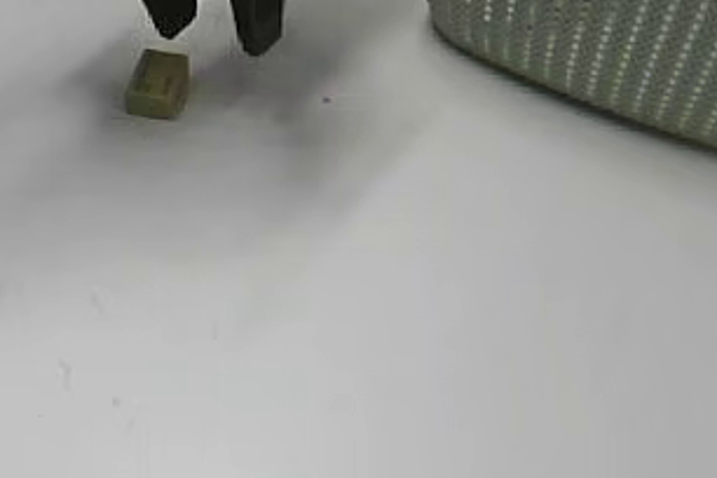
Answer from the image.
How wide do my fingers need to spread to hold the eraser? Give it in mm. Format: JSON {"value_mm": 27}
How far off is the eraser from whoever took this picture? Give it in mm. Format: JSON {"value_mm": 504}
